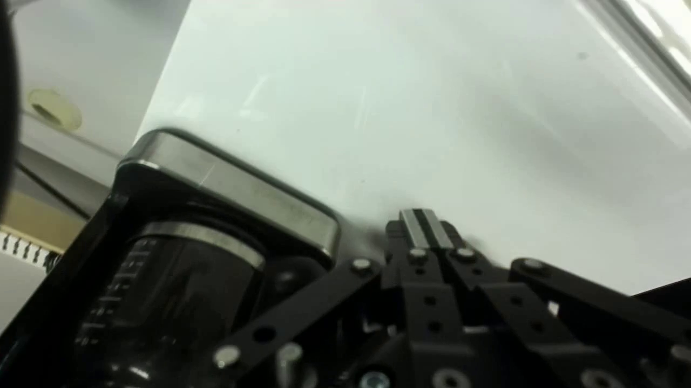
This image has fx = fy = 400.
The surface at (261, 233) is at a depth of 34 cm.
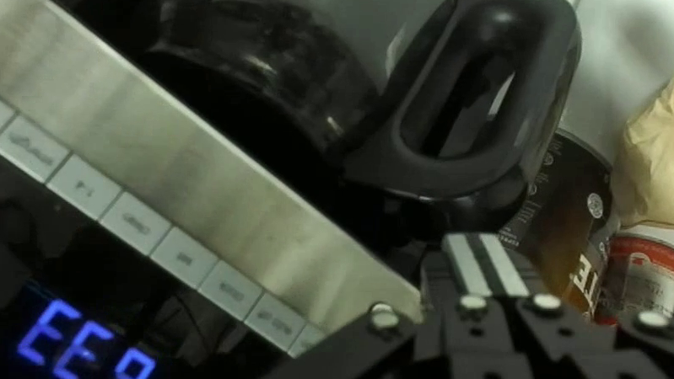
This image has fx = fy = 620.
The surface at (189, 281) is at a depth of 18 cm.
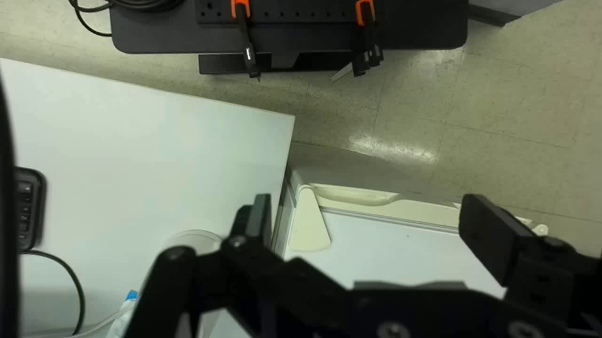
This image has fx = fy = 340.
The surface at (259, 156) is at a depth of 58 cm.
